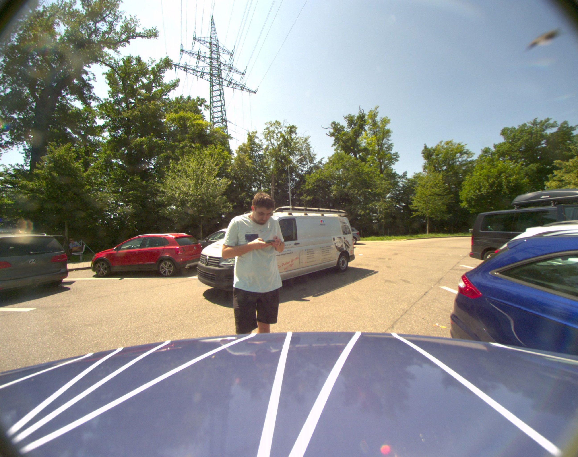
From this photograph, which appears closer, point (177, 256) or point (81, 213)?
point (177, 256)

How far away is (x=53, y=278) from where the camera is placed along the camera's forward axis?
18.2ft

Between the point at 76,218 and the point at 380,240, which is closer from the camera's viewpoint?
the point at 76,218

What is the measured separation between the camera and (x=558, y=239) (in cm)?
314

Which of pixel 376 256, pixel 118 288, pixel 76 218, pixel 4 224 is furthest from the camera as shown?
pixel 4 224

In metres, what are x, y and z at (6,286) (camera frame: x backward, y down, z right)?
(-4.77, 1.32, -6.65)

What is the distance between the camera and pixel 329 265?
6089 millimetres

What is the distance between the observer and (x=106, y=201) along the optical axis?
1358cm

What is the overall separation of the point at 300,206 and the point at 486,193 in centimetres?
2232

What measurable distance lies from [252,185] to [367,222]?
18.8 m

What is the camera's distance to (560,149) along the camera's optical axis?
43.6 metres

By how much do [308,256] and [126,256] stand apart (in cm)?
631

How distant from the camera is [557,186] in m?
15.2

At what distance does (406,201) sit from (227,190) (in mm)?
28440

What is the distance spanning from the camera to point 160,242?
6.97 meters

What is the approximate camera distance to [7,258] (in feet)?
16.8

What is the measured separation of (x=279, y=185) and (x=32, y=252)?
2507 centimetres

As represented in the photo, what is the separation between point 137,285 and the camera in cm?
643

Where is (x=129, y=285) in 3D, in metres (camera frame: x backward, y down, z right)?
(-6.40, 1.74, -5.08)

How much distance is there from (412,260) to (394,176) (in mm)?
29745

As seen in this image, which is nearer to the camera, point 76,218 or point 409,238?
point 76,218

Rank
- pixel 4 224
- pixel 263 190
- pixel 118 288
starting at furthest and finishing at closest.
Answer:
pixel 263 190 > pixel 4 224 > pixel 118 288

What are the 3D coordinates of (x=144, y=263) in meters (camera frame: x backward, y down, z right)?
(-6.88, 1.12, -4.95)
